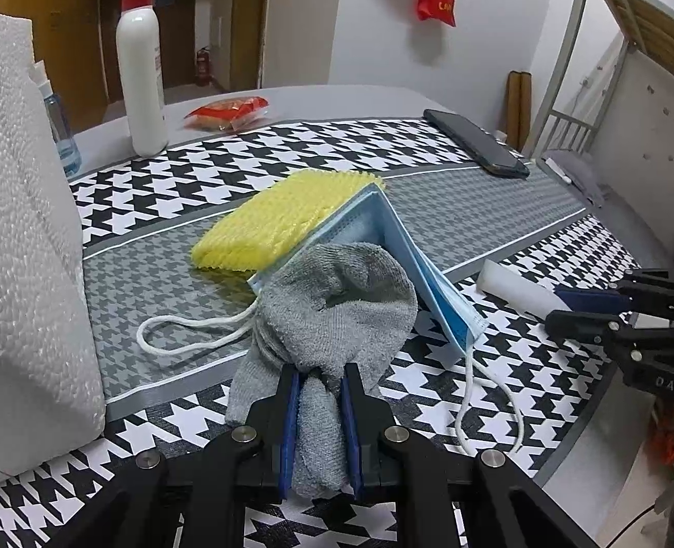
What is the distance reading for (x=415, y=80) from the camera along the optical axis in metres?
1.35

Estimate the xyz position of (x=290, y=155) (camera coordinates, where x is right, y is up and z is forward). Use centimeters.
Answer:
(-4.0, 10.6, 26.7)

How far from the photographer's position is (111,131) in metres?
0.29

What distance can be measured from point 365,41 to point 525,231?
1.28 m

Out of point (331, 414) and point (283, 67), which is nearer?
point (331, 414)

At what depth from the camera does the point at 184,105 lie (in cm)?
34.5

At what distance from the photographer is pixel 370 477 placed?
2.51 inches

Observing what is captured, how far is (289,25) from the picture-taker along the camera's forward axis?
4.128ft

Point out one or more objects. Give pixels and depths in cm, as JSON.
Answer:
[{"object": "yellow sponge", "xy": [280, 222], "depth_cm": 15.2}, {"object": "blue face mask", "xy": [424, 268], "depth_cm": 14.6}, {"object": "grey sock", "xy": [342, 304], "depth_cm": 13.4}]

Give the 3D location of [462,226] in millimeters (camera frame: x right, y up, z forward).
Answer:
(98, 37, 231)

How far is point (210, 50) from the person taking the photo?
2.60 m

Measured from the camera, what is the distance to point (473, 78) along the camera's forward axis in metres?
1.50

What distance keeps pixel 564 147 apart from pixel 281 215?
6.317 ft

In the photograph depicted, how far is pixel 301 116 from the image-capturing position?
0.34 meters

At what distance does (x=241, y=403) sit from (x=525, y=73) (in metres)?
2.49

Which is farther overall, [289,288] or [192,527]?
[289,288]

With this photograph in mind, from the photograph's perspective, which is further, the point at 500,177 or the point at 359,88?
the point at 359,88

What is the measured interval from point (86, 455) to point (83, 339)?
0.172 feet
